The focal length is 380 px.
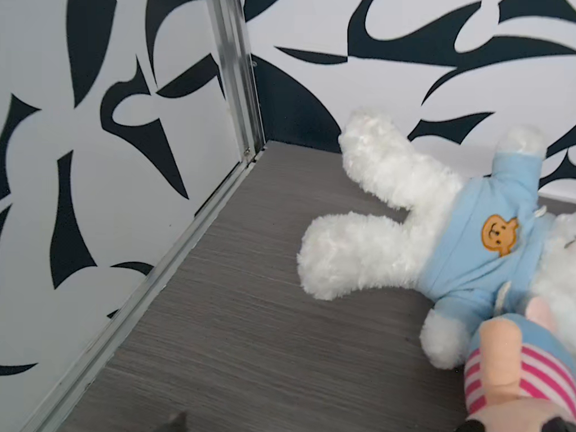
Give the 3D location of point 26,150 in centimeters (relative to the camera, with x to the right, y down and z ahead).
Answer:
(-20.2, -4.7, 34.8)

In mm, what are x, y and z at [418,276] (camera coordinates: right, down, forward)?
(117, 50, 318)

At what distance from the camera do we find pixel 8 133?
1.098 ft

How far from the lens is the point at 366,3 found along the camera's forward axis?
43.4 centimetres

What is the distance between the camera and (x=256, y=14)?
503 mm

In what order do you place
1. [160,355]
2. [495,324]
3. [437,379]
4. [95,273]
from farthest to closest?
[95,273] > [160,355] > [437,379] > [495,324]

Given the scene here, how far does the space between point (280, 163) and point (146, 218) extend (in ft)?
0.614

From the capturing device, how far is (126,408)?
1.078 feet

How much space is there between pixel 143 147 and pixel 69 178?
85 millimetres

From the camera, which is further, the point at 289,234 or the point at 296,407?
the point at 289,234

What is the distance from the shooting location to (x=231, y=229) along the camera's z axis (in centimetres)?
47.1

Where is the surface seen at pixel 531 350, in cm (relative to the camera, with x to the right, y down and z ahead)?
(16.3, 8.5, 22.5)

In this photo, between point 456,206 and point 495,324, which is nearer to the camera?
point 495,324

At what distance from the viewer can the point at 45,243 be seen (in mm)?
376

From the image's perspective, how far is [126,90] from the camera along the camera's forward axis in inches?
16.49

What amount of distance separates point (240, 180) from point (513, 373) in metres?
0.418

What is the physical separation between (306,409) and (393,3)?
40.4 cm

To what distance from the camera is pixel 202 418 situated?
309 mm

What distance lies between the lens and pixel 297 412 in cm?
30.0

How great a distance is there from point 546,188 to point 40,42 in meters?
0.563

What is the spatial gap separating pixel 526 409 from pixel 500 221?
0.476 feet

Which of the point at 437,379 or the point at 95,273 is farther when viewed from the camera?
the point at 95,273

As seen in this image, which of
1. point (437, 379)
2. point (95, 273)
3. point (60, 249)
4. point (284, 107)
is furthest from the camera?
point (284, 107)
